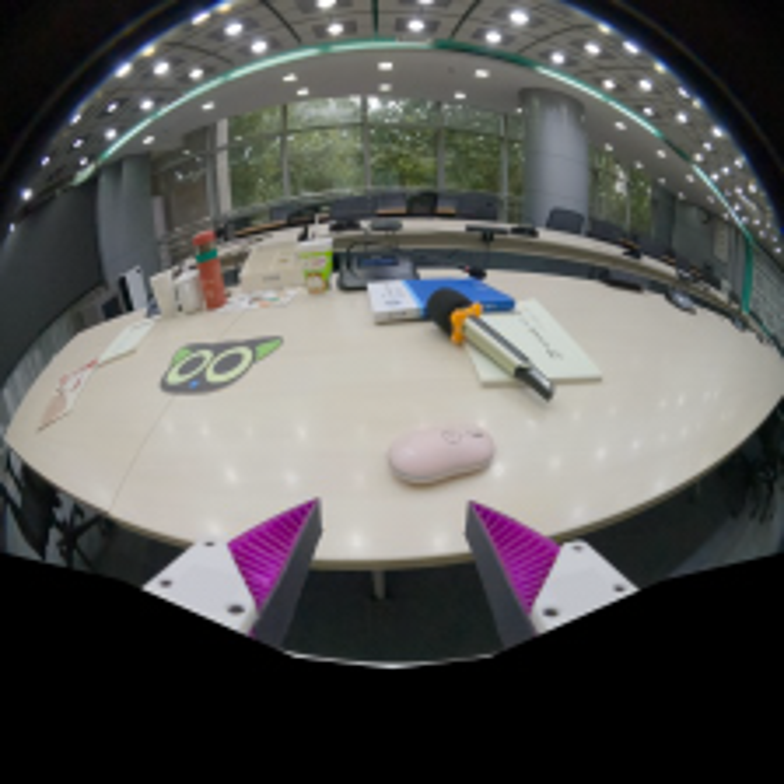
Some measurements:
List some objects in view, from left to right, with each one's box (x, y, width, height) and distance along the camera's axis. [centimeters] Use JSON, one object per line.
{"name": "white paper cup", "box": [150, 270, 28, 48], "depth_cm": 65.6}
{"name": "cat face mouse pad", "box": [161, 336, 123, 60], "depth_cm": 46.2}
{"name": "white paper cup", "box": [175, 270, 28, 45], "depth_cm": 66.4}
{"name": "red bottle", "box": [192, 231, 36, 77], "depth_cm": 61.8}
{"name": "green and white box", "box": [298, 238, 34, 56], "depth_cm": 64.5}
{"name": "black office chair", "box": [329, 196, 45, 24], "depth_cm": 246.7}
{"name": "blue book", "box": [368, 280, 146, 42], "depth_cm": 59.7}
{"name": "black office chair", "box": [374, 192, 32, 25], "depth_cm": 413.4}
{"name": "pink computer mouse", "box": [388, 424, 106, 59], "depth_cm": 27.3}
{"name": "black office chair", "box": [406, 192, 32, 25], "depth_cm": 258.3}
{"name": "black microphone", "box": [427, 287, 126, 112], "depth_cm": 45.1}
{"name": "black office chair", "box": [458, 192, 42, 28], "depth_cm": 269.7}
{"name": "white notebook", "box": [466, 301, 136, 84], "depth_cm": 52.1}
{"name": "black office chair", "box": [546, 206, 38, 28], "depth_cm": 274.4}
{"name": "black office chair", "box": [588, 217, 38, 28], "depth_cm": 290.6}

